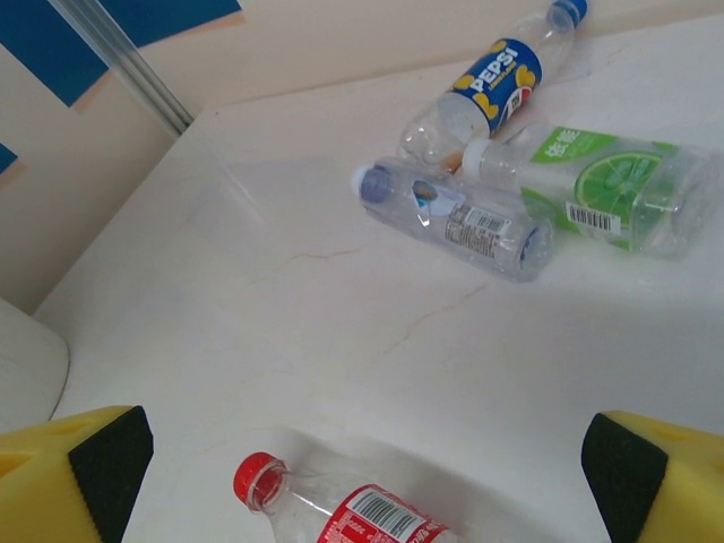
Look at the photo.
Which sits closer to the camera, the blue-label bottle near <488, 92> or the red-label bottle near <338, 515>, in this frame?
the red-label bottle
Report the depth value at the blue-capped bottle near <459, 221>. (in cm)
29.9cm
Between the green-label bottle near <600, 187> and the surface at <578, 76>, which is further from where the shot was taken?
the surface at <578, 76>
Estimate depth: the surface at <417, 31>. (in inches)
20.1in
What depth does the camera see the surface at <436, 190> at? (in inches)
12.9in
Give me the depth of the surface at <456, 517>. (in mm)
240mm
